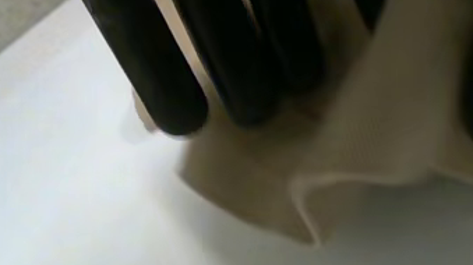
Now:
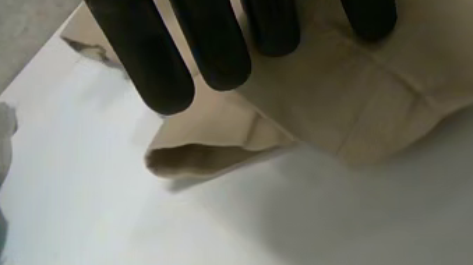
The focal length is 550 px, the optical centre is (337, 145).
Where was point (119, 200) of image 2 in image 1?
out of view
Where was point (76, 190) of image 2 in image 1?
out of view
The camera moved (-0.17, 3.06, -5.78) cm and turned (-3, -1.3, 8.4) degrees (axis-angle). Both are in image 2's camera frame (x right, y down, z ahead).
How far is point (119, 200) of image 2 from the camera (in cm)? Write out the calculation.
In image 1: out of view, so can't triangulate
Depth by eye: about 28.1 cm
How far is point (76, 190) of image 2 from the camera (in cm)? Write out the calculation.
In image 1: out of view, so can't triangulate
Depth by eye: about 31.1 cm
